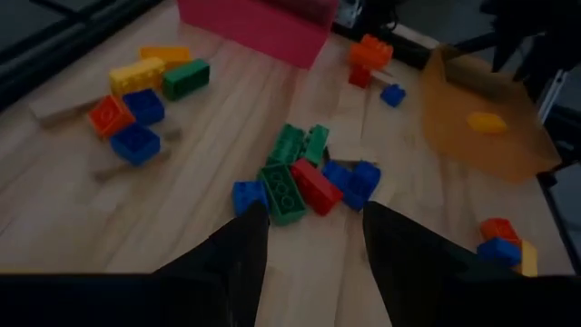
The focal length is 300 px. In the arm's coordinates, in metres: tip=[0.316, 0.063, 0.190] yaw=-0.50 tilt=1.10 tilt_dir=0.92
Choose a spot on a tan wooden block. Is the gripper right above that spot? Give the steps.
Tan wooden block: pixel (107, 163)
Where the gripper would land: below the image
Offset right in the image ≈ -0.152 m
Offset up in the image ≈ 0.135 m
Image right, in the arm's axes = (cos(yaw), sin(yaw)) = (cos(-0.50), sin(-0.50)) = (0.878, -0.479)
Image up, in the arm's axes = (-sin(yaw), cos(yaw)) = (0.479, 0.878)
Move = offset right × image right + offset up × image up = -0.152 × (0.878, -0.479) + 0.135 × (0.479, 0.878) = (-0.069, 0.191) m
Target = tip + move = (0.316, 0.063) + (-0.069, 0.191) = (0.247, 0.254) m
Distance to move = √((-0.069)² + 0.191²) = 0.203 m
Lined up (within 0.02 m)? 0.203 ≥ 0.02, so no
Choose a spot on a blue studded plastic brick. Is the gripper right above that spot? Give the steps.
Blue studded plastic brick: pixel (136, 143)
Where the gripper would land: below the image
Offset right in the image ≈ -0.126 m
Offset up in the image ≈ 0.145 m
Image right, in the arm's axes = (cos(yaw), sin(yaw)) = (cos(-0.50), sin(-0.50)) = (0.878, -0.479)
Image up, in the arm's axes = (-sin(yaw), cos(yaw)) = (0.479, 0.878)
Move = offset right × image right + offset up × image up = -0.126 × (0.878, -0.479) + 0.145 × (0.479, 0.878) = (-0.041, 0.188) m
Target = tip + move = (0.316, 0.063) + (-0.041, 0.188) = (0.275, 0.251) m
Distance to move = √((-0.041)² + 0.188²) = 0.192 m
Lined up (within 0.02 m)? 0.192 ≥ 0.02, so no
